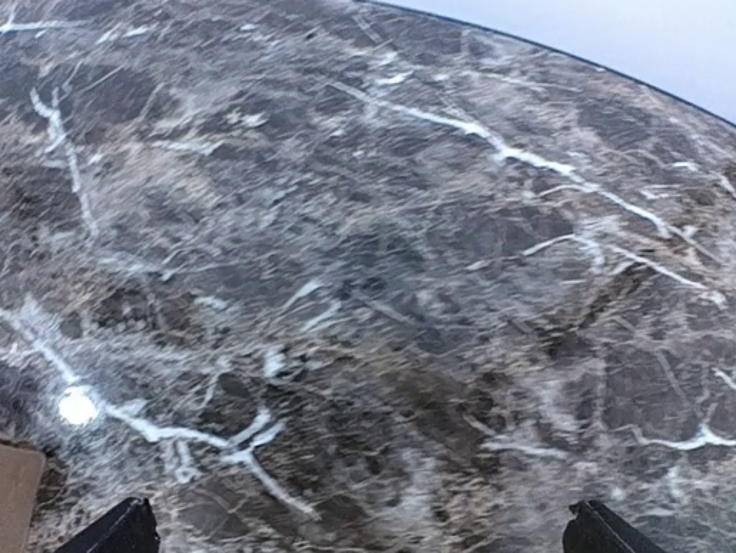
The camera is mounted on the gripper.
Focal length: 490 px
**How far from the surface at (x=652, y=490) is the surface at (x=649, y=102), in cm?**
33.4 centimeters.

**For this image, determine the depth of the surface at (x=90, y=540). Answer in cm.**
7.1 centimeters.

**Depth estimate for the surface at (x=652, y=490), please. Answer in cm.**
22.7 centimeters.

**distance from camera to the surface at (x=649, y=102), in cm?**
38.1 centimeters.

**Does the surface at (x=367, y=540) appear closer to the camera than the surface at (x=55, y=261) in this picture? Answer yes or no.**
Yes.

